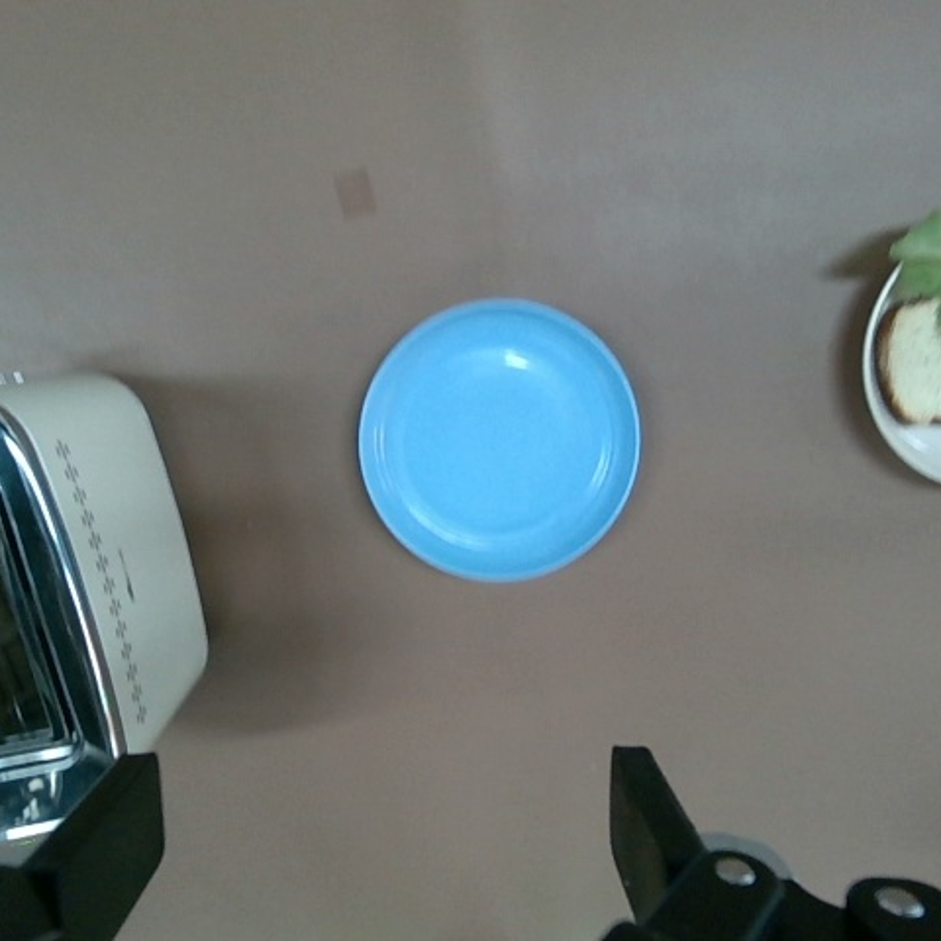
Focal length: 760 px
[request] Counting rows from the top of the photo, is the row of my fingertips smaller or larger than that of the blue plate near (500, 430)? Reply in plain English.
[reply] The row number is larger for the fingertips.
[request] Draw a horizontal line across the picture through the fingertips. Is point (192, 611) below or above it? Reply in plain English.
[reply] In the picture, point (192, 611) is above the fingertips.
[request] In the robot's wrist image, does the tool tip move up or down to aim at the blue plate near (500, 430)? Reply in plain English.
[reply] It has to go up to point at the blue plate.
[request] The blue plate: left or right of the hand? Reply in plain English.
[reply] I'd say right.
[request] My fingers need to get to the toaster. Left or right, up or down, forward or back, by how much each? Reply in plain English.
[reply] Head 20.3 cm to the left, 3.7 cm up and 22.0 cm forward.
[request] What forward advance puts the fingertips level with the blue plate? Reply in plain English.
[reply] About 39.3 cm, forward only.
